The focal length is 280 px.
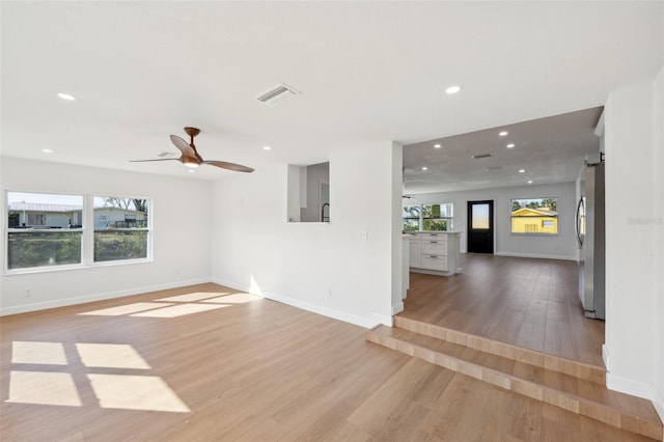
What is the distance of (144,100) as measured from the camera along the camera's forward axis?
2.39 m

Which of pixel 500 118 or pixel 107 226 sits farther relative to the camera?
pixel 107 226

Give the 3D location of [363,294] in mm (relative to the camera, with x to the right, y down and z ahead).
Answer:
(445, 1029, 3879)

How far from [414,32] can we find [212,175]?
560 centimetres

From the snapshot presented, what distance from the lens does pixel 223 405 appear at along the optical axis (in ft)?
7.29

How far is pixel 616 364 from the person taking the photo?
2199 millimetres

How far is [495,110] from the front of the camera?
8.48ft

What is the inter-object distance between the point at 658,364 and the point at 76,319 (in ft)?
21.8

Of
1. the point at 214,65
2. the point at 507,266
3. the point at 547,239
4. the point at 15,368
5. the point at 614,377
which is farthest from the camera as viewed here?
the point at 547,239

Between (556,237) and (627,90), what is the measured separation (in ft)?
26.5

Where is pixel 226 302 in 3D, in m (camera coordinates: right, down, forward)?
(-1.94, 1.50, 5.09)

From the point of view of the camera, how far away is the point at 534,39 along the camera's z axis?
159 centimetres

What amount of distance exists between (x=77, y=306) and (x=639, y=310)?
7.40 metres

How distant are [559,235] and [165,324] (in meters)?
10.5

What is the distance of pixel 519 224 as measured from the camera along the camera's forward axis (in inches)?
364

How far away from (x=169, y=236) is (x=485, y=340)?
20.6 ft

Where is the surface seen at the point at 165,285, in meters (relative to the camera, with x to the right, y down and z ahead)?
(-3.68, 1.43, 6.09)

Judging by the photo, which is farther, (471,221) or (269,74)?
(471,221)

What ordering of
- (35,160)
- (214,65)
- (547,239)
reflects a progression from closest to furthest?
(214,65) < (35,160) < (547,239)

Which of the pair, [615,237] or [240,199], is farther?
[240,199]

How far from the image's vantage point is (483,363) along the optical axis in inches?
104

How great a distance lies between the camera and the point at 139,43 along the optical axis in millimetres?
1613

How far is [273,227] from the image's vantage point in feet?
17.2
